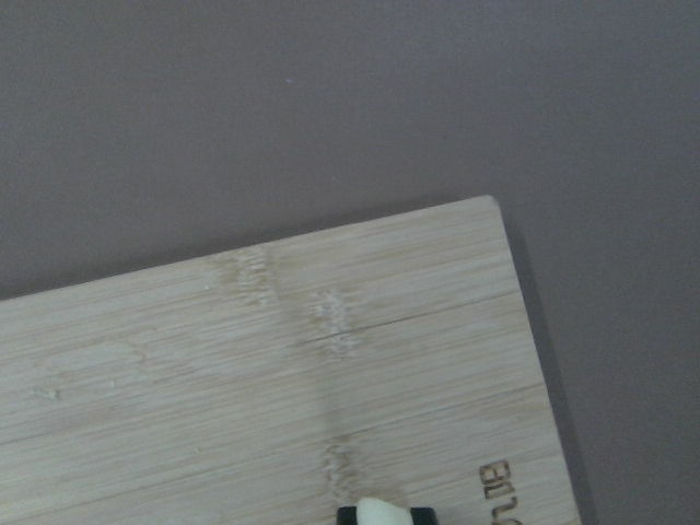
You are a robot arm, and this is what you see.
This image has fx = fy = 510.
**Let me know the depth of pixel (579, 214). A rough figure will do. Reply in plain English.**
Pixel (579, 214) lies at roughly 19 centimeters from the camera.

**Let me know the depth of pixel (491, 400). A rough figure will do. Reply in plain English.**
Pixel (491, 400) lies at roughly 17 centimeters from the camera.

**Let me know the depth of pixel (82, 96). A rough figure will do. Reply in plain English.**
Pixel (82, 96) lies at roughly 18 centimeters from the camera.

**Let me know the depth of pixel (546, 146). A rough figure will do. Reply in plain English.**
Pixel (546, 146) lies at roughly 19 centimeters from the camera.

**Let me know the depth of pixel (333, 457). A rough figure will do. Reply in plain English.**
Pixel (333, 457) lies at roughly 16 centimeters from the camera.

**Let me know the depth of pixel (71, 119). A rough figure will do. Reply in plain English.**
Pixel (71, 119) lies at roughly 18 centimeters from the camera.

